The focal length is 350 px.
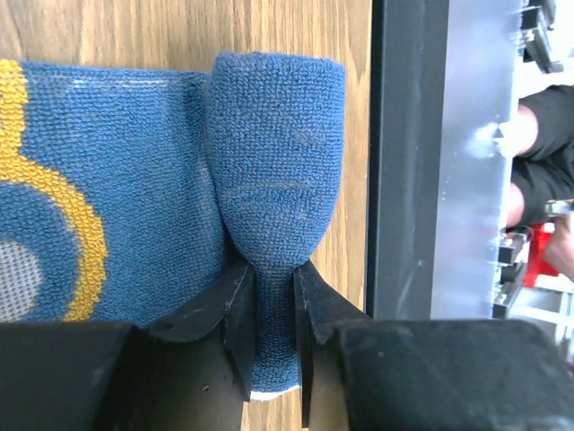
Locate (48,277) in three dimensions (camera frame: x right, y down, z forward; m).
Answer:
(-0.065, 0.015, 0.094)

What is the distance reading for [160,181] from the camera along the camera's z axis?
115 mm

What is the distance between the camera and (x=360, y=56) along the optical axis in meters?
0.22

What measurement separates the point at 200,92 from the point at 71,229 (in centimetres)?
6.2

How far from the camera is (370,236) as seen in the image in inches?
10.16

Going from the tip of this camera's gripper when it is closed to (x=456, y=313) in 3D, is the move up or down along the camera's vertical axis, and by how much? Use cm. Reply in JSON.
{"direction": "down", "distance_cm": 11.0}

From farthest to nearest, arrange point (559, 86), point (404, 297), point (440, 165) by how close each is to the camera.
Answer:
point (559, 86) → point (440, 165) → point (404, 297)

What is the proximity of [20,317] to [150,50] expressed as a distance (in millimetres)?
89

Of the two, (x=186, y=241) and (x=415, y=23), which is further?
(x=415, y=23)

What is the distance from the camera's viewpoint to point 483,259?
0.58 meters

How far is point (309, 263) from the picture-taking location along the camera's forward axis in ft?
0.42

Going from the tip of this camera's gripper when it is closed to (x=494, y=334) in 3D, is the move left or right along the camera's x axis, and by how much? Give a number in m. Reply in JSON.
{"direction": "right", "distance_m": 0.025}

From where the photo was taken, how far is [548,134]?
83.0 cm

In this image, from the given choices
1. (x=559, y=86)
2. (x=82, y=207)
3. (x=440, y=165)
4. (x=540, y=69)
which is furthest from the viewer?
(x=559, y=86)

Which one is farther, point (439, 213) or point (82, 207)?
point (439, 213)

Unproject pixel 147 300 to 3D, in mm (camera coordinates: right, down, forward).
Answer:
(-47, 26, 115)

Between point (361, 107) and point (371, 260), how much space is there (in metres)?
0.11

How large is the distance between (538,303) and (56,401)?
2213 mm

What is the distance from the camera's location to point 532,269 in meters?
0.89

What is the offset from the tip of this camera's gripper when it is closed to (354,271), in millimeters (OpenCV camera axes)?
(51, 19, 93)

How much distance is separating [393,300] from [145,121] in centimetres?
25.3

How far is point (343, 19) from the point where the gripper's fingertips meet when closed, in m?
0.14

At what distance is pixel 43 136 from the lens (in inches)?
3.52

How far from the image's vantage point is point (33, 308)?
3.63 inches

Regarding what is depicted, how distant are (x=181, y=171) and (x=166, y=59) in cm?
3.9

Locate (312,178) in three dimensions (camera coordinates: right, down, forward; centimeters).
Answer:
(0.8, -1.4, 11.9)

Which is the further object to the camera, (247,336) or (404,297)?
(404,297)
